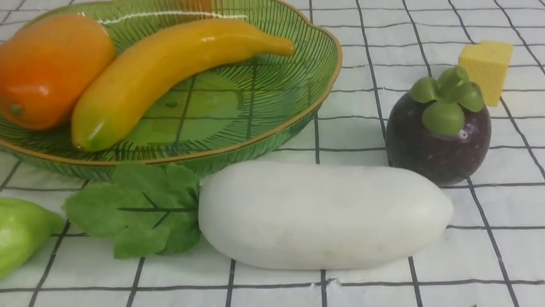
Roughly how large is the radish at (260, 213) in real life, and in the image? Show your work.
Real size ≈ 20.0 cm
Edges: (65, 204), (448, 223)
Apparent size = √((448 - 65)² + (223 - 204)²) = 383 px
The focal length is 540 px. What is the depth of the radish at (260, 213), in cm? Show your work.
Distance from the camera = focal length × real size / apparent size = 540 × 20.0 / 383 = 28.2 cm
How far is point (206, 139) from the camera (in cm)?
37.5
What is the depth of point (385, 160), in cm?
36.0
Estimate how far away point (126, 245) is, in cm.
27.8
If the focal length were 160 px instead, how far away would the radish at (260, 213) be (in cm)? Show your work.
Distance from the camera = focal length × real size / apparent size = 160 × 20.0 / 383 = 8.4 cm
